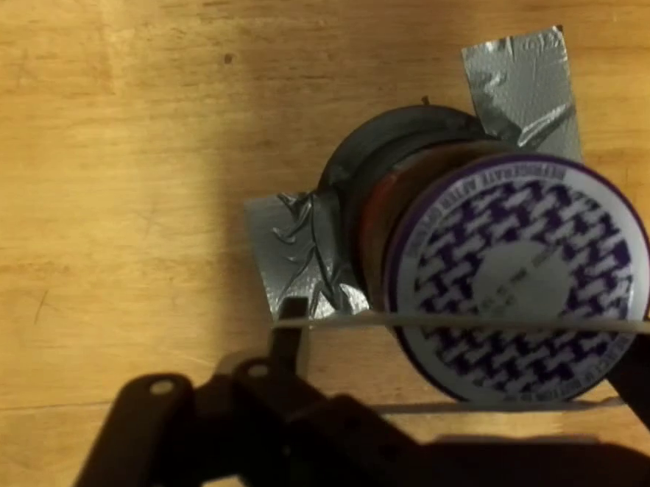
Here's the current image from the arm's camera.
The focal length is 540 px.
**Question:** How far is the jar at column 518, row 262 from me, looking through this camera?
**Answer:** approx. 125 millimetres

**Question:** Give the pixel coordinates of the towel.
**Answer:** not in view

